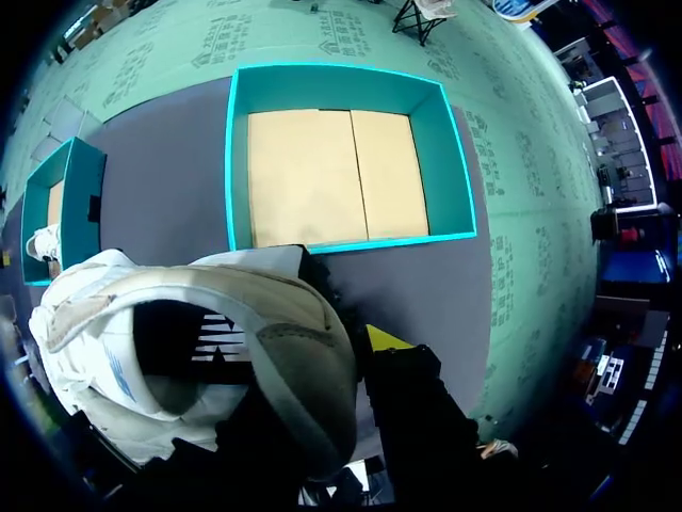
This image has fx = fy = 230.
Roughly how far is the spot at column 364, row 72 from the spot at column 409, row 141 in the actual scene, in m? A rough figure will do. 0.20 metres.
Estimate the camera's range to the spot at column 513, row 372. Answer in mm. 1640 millimetres.
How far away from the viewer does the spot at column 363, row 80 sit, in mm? 319 millimetres.
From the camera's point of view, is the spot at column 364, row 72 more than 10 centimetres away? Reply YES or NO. YES.
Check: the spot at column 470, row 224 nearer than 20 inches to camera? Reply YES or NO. YES.
